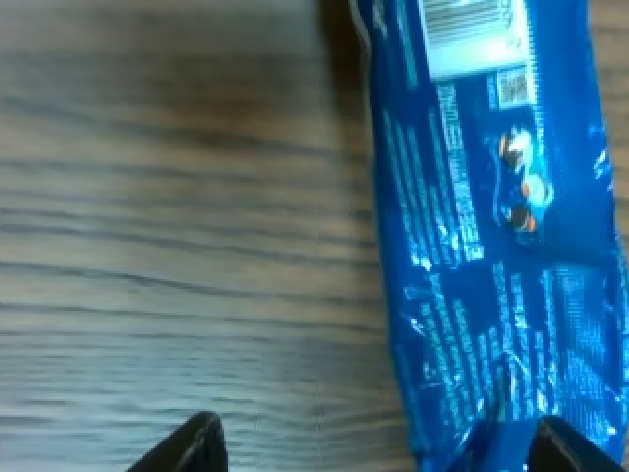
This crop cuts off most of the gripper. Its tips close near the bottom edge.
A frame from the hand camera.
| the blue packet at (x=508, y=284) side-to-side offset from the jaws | Right: 0.026 metres. |
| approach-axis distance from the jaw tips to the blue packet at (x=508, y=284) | 0.035 metres. |
